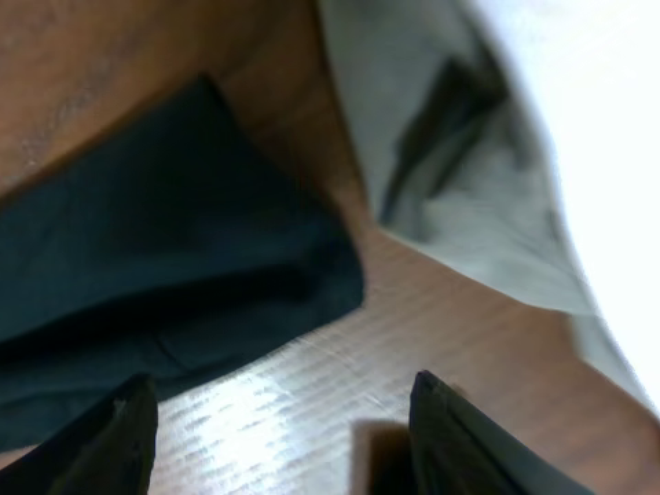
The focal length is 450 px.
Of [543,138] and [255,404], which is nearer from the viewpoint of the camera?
[543,138]

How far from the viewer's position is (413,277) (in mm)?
156

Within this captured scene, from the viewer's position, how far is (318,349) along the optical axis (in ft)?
0.517

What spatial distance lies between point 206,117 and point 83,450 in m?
0.105

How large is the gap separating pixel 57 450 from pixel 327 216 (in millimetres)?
104

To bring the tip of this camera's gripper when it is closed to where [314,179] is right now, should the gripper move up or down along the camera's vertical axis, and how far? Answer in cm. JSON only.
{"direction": "up", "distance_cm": 5.7}

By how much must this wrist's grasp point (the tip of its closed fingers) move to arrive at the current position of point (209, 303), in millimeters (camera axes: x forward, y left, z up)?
(55, 31, 15)

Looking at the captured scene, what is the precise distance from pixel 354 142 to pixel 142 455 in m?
0.103

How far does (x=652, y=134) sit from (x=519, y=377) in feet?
0.298

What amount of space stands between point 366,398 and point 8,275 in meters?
0.132

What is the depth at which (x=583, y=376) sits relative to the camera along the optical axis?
170 mm

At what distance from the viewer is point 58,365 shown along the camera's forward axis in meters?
0.147

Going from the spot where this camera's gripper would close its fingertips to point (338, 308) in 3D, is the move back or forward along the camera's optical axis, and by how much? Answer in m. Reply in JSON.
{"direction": "forward", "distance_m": 0.060}

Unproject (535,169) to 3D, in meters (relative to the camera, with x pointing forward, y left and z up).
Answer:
(0.107, -0.047, 0.018)

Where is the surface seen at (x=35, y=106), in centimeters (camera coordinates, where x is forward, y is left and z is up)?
(13.2, 9.4, 4.5)

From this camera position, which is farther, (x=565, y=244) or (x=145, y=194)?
(x=145, y=194)

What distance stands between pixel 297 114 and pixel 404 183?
0.040 m

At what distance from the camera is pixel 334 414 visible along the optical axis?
0.163 m

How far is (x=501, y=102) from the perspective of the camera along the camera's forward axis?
0.112 m

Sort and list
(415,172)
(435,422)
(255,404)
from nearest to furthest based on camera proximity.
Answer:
1. (435,422)
2. (415,172)
3. (255,404)

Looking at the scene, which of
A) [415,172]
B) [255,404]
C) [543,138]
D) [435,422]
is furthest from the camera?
[255,404]

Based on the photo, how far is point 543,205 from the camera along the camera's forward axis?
0.371 feet

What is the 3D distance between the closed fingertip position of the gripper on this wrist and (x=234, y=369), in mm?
66

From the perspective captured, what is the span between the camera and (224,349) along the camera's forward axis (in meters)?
0.152

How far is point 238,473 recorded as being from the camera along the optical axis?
0.540ft

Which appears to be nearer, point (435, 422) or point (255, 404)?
point (435, 422)

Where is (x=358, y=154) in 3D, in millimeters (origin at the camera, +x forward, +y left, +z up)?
(143, -8, 29)
